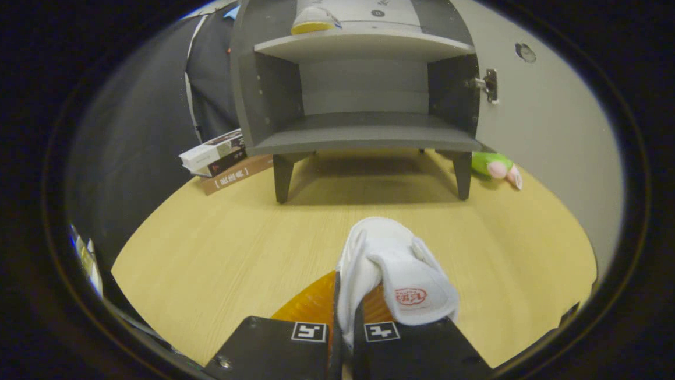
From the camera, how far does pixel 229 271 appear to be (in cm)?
19.9

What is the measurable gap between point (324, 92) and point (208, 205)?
42.3cm

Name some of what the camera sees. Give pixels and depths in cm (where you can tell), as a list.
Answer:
- yellow-soled shoe (313, 19)
- hinge (490, 85)
- wooden table (226, 236): 26.5 cm
- grey shoe cabinet (360, 91): 42.3 cm

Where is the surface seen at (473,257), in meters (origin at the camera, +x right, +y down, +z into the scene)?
(0.172, 0.094, 0.182)

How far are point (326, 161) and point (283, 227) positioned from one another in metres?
0.264

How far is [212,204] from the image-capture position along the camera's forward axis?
370 millimetres

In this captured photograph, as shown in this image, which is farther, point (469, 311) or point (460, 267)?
point (460, 267)

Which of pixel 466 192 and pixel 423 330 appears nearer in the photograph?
pixel 423 330

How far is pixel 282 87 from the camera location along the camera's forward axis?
0.322 meters

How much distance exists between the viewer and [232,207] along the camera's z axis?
348 mm

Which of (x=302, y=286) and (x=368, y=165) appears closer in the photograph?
(x=302, y=286)

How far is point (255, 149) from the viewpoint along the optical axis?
0.813ft

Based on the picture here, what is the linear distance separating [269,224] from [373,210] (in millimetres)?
169

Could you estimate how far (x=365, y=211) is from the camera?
11.72 inches

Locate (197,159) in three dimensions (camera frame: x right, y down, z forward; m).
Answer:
(-0.320, -0.086, 0.348)

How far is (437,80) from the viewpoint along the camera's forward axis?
12.73 inches

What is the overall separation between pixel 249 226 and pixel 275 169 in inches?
4.57

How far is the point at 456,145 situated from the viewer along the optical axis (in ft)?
0.675
